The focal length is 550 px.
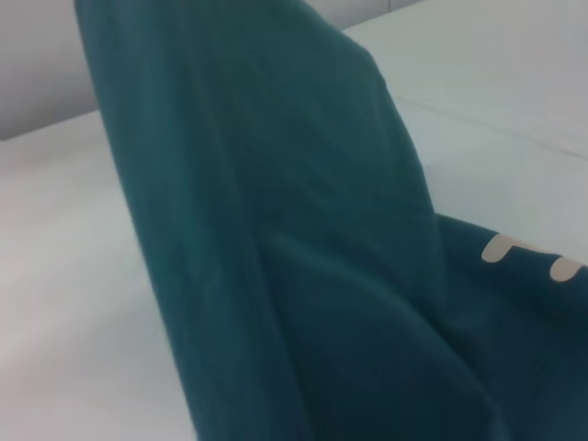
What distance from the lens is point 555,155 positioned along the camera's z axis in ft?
1.320

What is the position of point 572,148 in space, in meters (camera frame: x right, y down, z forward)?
(0.198, -0.054, 0.408)

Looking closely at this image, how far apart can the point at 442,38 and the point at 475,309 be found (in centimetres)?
47.5

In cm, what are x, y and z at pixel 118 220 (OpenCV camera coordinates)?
(-13.7, -0.2, 42.6)

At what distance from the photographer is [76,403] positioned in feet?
0.911

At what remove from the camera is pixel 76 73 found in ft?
2.158

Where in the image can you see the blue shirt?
(276, 231)

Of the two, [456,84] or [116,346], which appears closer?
[116,346]

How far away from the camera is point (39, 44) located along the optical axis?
62.5cm

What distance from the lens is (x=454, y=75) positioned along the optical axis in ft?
1.850

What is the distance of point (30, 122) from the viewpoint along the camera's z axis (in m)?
0.655

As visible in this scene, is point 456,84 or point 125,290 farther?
point 456,84

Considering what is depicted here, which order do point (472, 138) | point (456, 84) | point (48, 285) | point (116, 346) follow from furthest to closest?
1. point (456, 84)
2. point (472, 138)
3. point (48, 285)
4. point (116, 346)

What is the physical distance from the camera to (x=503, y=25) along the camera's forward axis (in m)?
0.678

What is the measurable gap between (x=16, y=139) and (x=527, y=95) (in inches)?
20.65

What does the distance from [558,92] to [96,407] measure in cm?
44.4

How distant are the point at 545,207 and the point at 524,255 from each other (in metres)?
0.065

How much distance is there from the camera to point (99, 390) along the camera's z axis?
11.11 inches

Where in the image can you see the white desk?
(64,277)
